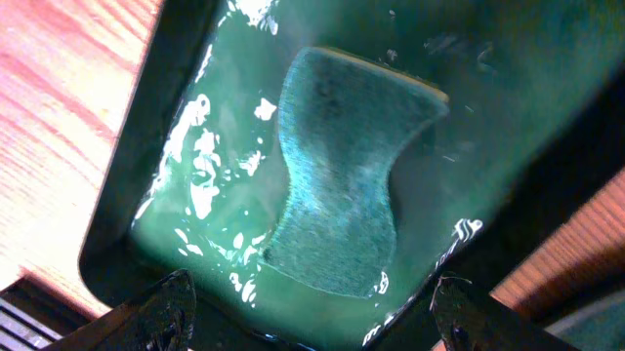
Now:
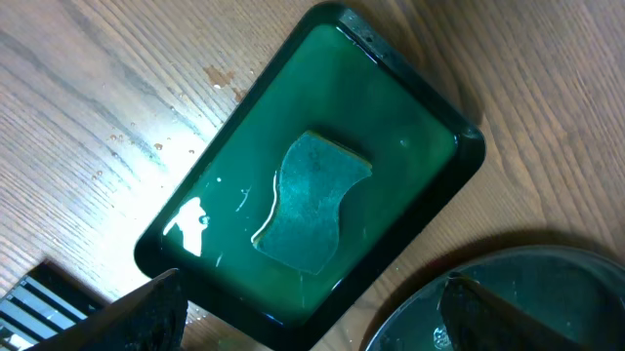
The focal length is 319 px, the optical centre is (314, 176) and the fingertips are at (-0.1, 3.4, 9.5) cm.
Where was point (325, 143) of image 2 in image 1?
[343, 62]
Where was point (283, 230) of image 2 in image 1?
[298, 229]
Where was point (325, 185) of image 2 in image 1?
[356, 144]
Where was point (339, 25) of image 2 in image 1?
out of view
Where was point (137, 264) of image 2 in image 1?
[89, 288]
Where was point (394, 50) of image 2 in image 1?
out of view
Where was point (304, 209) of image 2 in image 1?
[325, 191]
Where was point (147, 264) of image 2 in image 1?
[105, 287]
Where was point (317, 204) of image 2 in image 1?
[347, 179]
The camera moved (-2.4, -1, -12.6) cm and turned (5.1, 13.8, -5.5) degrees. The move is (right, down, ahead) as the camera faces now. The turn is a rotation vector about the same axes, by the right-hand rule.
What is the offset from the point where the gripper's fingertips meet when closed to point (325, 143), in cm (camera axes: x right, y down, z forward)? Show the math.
Match in image 1: (343, 62)
Lens distortion: small
With the camera's turn undone = (343, 62) rotated by (-5.1, -13.8, 5.5) degrees = (275, 92)
Parallax in y = 92 - 143 = -51 px
Pixels from centre = 92 - 176 = -84 px
Depth = (focal length × move down - pixels from centre × move ahead) / parallax = (319 × (-1) - (-84) × (-12.6)) / (-51) = (-319 - 1058.4) / (-51) = -1377.4 / (-51) = 27.0 cm
Right of the camera = (x - centre x) × depth / focal length = (325 - 314) × 27.0 / 319 = 0.9 cm
Down from the camera = (y - centre y) × depth / focal length = (143 - 176) × 27.0 / 319 = -2.8 cm
From the fingertips = (right, down, depth) - fingertips = (0.9, -2.8, 27.0) - (-0.1, 3.4, 9.5) = (1.0, -6.2, 17.5) cm
Between the fingers? no
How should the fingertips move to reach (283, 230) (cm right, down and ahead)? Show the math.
Match in image 1: (298, 229)
Lens distortion: small
With the camera's turn undone = (298, 229) rotated by (-5.1, -13.8, 5.5) degrees = (211, 256)
Parallax in x = 211 - 283 = -72 px
Pixels from centre = 211 - 314 = -103 px
Depth = (focal length × move right - pixels from centre × move ahead) / parallax = (319 × (-2.4) - (-103) × (-12.6)) / (-72) = (-765.6 - 1297.8) / (-72) = -2063.4 / (-72) = 28.7 cm
Right of the camera = (x - centre x) × depth / focal length = (283 - 314) × 28.7 / 319 = -2.8 cm
Down from the camera = (y - centre y) × depth / focal length = (230 - 176) × 28.7 / 319 = 4.9 cm
From the fingertips = (right, down, depth) - fingertips = (-2.8, 4.9, 28.7) - (-0.1, 3.4, 9.5) = (-2.7, 1.5, 19.2) cm
Between the fingers? no
